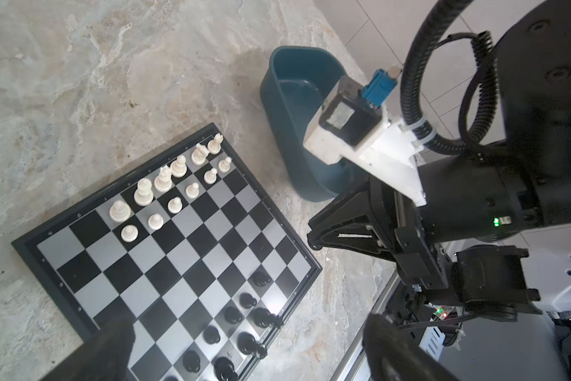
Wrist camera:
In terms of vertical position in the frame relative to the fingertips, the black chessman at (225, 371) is further down.
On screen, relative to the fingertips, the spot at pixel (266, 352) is lower.
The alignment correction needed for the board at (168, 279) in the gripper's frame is 0.084m left and 0.117m down.
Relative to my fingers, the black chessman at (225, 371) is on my left.
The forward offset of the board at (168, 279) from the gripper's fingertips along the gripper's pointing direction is 0.137m.
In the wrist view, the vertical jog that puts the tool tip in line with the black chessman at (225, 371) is 0.186m down.
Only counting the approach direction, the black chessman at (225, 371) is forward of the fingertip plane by 0.086m.
